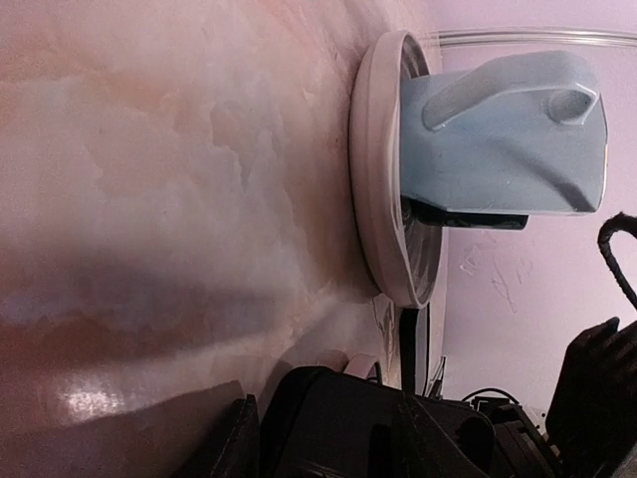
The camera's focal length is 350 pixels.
Does the left side of the frame lie nearer to the light blue mug at pixel column 508, row 140 than the right side does?
=> No
Is the claim 'the light blue mug at pixel column 508, row 140 is not on the right side of the photo' correct?
=> No
